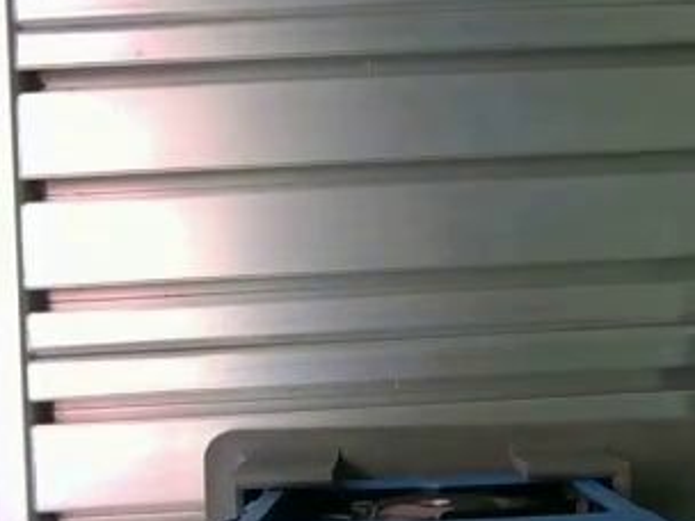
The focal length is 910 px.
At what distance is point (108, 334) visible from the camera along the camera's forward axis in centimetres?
33.0

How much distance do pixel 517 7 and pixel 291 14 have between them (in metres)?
0.082

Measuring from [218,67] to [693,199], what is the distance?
17.9cm

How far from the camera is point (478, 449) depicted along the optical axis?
1.032 feet

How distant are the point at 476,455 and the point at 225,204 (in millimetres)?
127

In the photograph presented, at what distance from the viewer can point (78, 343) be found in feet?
1.082

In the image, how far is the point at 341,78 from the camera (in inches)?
13.11

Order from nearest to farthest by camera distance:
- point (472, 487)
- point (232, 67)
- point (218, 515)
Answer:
point (472, 487)
point (218, 515)
point (232, 67)

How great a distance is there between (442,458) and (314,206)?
0.101 meters

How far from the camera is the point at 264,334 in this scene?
326mm

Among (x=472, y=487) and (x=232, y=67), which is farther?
(x=232, y=67)

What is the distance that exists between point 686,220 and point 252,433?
17.4 centimetres

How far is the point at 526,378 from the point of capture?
1.050 ft

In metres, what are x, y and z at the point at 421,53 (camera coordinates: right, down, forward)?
(0.027, -0.075, 0.332)

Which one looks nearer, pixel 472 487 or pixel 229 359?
pixel 472 487

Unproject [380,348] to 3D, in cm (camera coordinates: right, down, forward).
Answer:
(1.2, 3.2, 32.4)

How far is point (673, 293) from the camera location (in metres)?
0.320

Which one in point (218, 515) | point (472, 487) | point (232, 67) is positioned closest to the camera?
point (472, 487)

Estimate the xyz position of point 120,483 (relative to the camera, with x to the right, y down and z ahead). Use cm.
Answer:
(-8.1, 8.0, 32.4)

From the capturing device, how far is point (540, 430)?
315 millimetres

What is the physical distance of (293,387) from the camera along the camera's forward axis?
0.325 metres

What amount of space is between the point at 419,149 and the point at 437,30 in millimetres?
44

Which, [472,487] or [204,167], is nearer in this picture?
[472,487]
